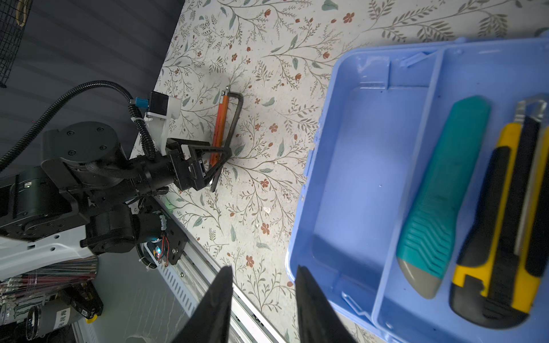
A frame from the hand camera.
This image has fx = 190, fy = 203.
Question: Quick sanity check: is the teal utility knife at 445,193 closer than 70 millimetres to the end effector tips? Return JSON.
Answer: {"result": false}

